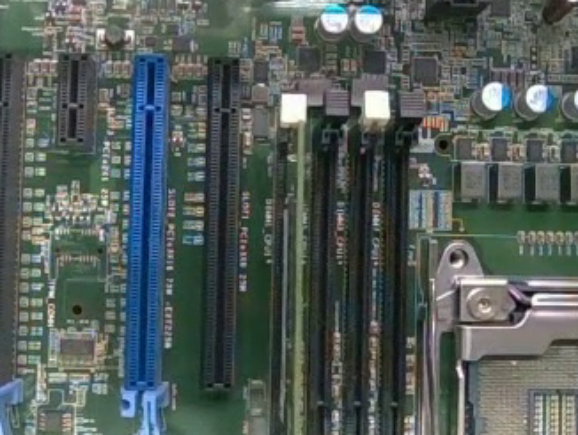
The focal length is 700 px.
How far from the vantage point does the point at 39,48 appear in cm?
19.6

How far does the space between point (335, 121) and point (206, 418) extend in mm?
89

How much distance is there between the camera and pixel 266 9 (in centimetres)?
20.2

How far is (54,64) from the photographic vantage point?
0.196m

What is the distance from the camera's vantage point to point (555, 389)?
7.86 inches

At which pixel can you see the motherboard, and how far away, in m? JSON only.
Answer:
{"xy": [77, 324], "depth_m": 0.192}

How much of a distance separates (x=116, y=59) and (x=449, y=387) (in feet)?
0.434

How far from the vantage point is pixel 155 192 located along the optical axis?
0.626 ft

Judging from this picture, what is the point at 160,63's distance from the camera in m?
0.190

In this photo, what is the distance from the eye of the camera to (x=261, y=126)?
199mm

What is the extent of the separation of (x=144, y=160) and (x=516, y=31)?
11.4 centimetres

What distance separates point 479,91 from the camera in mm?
199

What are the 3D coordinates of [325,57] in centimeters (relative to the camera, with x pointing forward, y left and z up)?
(20.2, -1.0, 4.6)

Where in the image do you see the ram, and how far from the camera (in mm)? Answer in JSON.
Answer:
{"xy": [296, 359], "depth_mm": 195}

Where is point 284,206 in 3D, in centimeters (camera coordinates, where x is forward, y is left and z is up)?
(19.9, 0.1, 0.3)

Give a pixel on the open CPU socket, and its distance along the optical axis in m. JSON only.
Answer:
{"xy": [555, 412], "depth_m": 0.200}
